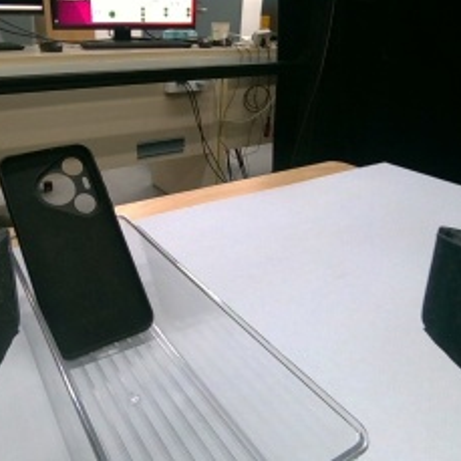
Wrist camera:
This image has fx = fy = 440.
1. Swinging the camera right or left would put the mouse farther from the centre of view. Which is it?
right
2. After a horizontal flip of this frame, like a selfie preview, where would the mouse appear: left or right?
right
